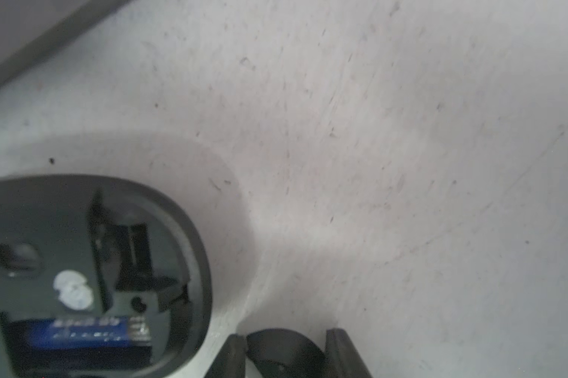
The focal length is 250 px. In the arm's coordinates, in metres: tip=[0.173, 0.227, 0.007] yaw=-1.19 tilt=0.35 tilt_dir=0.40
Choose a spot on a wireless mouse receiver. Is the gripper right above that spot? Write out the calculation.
Wireless mouse receiver: pixel (137, 245)
Where the gripper would land: (259, 338)
Offset right in the image ≈ -0.036 m
Offset up in the image ≈ 0.038 m
Image right, in the arm's axes = (cos(yaw), sin(yaw)) = (cos(-1.19), sin(-1.19)) = (0.372, -0.928)
Image up, in the arm's axes = (-sin(yaw), cos(yaw)) = (0.928, 0.372)
Move = offset right × image right + offset up × image up = -0.036 × (0.372, -0.928) + 0.038 × (0.928, 0.372) = (0.022, 0.048) m
New position = tip + move = (0.173, 0.227) + (0.022, 0.048) = (0.195, 0.275) m
Length of the move = √(0.022² + 0.048²) = 0.053 m
Lined up (within 0.02 m)? 0.053 ≥ 0.02, so no
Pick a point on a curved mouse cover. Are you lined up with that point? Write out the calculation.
Curved mouse cover: pixel (281, 360)
Where the gripper would land: (259, 338)
Offset right in the image ≈ 0.008 m
Offset up in the image ≈ -0.002 m
Image right, in the arm's axes = (cos(yaw), sin(yaw)) = (cos(-1.19), sin(-1.19)) = (0.372, -0.928)
Image up, in the arm's axes = (-sin(yaw), cos(yaw)) = (0.928, 0.372)
Move = offset right × image right + offset up × image up = 0.008 × (0.372, -0.928) + (-0.002) × (0.928, 0.372) = (0.001, -0.008) m
New position = tip + move = (0.173, 0.227) + (0.001, -0.008) = (0.174, 0.219) m
Length of the move = √(0.001² + (-0.008)²) = 0.008 m
Lined up (within 0.02 m)? 0.008 < 0.02, so yes
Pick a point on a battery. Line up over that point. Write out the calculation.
Battery: pixel (83, 333)
Where the gripper would land: (259, 338)
Offset right in the image ≈ -0.056 m
Offset up in the image ≈ 0.012 m
Image right, in the arm's axes = (cos(yaw), sin(yaw)) = (cos(-1.19), sin(-1.19)) = (0.372, -0.928)
Image up, in the arm's axes = (-sin(yaw), cos(yaw)) = (0.928, 0.372)
Move = offset right × image right + offset up × image up = -0.056 × (0.372, -0.928) + 0.012 × (0.928, 0.372) = (-0.010, 0.056) m
New position = tip + move = (0.173, 0.227) + (-0.010, 0.056) = (0.163, 0.283) m
Length of the move = √((-0.010)² + 0.056²) = 0.057 m
Lined up to begin with (within 0.02 m)? 0.057 ≥ 0.02, so no
